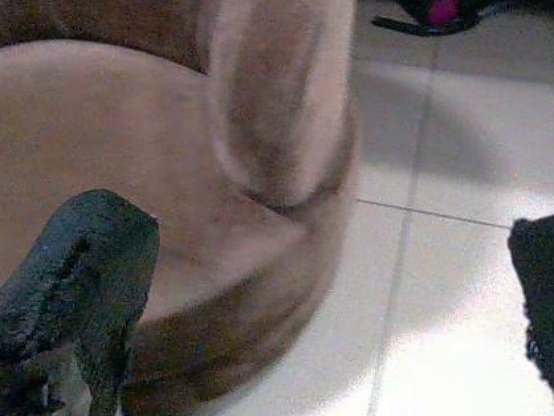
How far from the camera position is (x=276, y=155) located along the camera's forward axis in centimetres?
55.4

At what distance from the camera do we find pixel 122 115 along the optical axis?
0.733 m

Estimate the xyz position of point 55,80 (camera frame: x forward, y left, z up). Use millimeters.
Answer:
(801, 330, 190)

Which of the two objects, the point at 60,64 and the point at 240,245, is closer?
the point at 240,245

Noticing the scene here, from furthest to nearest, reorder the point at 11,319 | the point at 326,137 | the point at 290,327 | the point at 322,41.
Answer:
the point at 290,327 → the point at 326,137 → the point at 322,41 → the point at 11,319

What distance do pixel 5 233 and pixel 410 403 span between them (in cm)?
62.0

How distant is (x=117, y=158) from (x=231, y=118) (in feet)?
0.609

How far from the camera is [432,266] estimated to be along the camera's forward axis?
3.300 ft

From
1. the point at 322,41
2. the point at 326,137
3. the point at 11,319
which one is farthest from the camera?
the point at 326,137

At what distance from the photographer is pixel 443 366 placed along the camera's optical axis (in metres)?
0.875

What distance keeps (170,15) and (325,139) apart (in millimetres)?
351

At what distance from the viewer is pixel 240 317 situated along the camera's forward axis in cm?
63.3

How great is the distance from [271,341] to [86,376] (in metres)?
0.713

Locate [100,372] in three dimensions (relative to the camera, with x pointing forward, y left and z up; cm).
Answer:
(7.3, 2.3, -2.2)

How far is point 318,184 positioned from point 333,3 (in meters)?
0.226

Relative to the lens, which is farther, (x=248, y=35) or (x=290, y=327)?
(x=290, y=327)

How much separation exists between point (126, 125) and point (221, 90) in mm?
212

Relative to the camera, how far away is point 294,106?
20.47 inches

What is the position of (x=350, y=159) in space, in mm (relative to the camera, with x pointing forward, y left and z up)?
(735, -102, 66)

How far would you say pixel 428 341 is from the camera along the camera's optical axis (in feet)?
2.975

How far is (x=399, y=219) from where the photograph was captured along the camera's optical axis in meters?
1.092

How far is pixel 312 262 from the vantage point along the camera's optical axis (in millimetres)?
688

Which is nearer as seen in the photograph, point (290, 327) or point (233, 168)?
point (233, 168)
